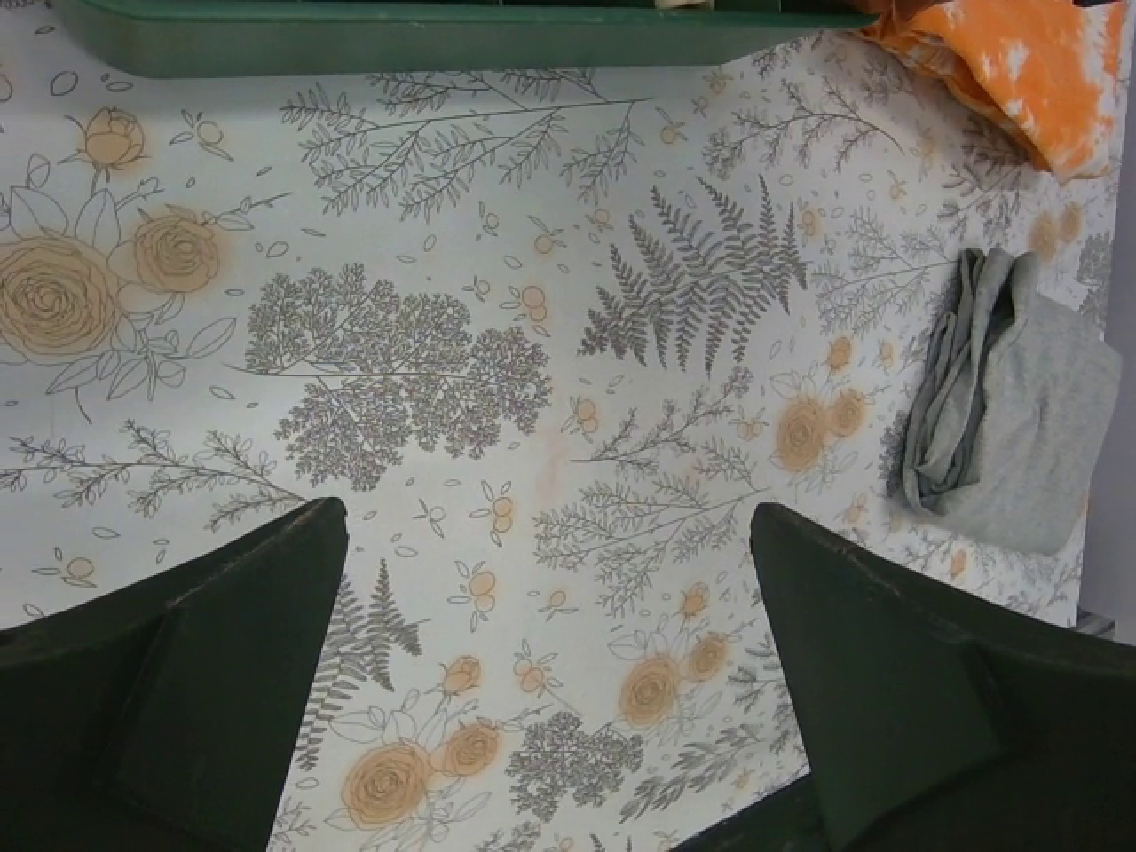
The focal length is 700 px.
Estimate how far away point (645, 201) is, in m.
0.34
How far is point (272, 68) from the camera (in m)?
0.24
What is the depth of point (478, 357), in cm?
30.4
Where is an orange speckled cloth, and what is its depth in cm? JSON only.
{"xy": [1032, 63], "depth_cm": 39.1}
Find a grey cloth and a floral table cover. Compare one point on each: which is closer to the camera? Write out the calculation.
Grey cloth: pixel (1012, 412), depth: about 47.1 cm
Floral table cover: pixel (558, 318), depth: about 32.1 cm
Compare the depths: 32.1 < 47.1
Closer to the camera: floral table cover
